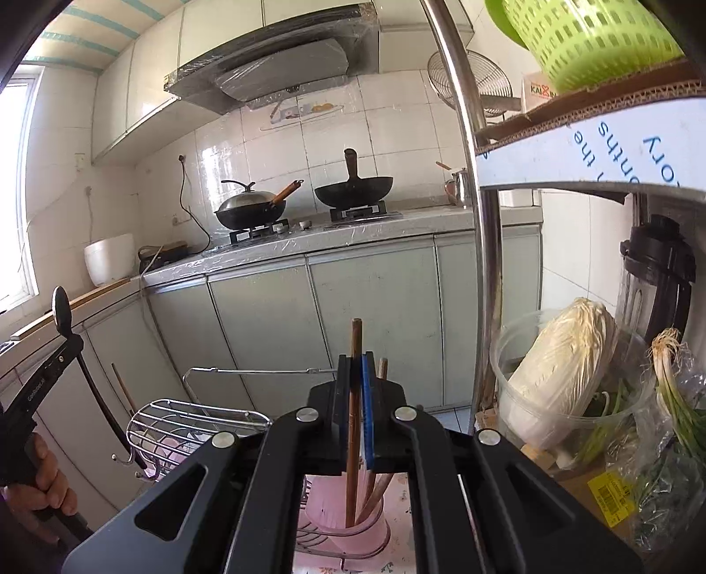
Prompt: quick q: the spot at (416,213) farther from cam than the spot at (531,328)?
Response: Yes.

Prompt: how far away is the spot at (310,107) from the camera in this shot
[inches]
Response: 45.2

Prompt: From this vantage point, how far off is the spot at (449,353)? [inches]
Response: 35.1

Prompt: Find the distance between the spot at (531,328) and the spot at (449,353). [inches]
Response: 23.2

